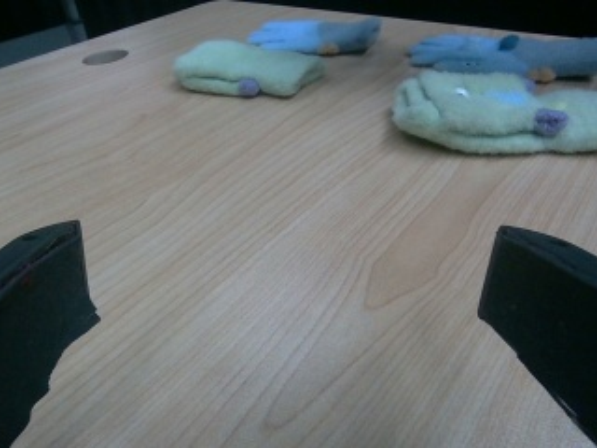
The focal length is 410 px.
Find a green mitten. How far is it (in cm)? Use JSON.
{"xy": [228, 68], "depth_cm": 31.9}
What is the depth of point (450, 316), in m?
0.15
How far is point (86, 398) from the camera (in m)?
0.14
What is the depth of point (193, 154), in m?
0.26
